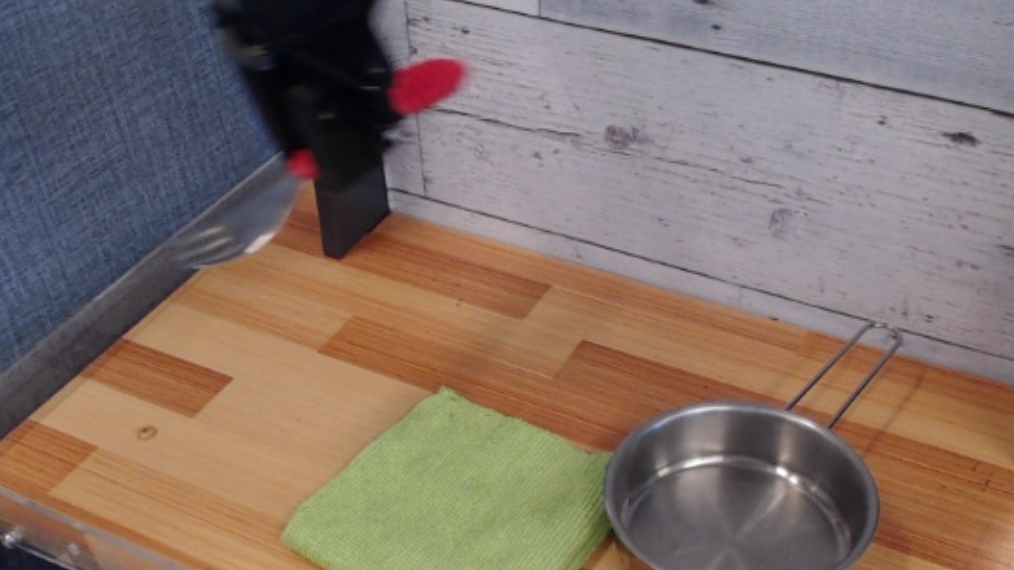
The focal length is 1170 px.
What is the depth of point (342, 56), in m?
0.378
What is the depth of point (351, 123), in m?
0.401
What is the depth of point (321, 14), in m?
0.385
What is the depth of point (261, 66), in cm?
41.2
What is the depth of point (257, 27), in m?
0.389
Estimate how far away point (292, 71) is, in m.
0.409
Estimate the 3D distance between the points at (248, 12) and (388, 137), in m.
0.061
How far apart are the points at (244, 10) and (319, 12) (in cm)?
2.6
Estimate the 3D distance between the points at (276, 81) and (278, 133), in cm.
2.1
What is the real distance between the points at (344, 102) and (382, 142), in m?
0.019
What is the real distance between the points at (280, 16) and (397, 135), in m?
0.052
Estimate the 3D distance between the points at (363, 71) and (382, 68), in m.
0.006
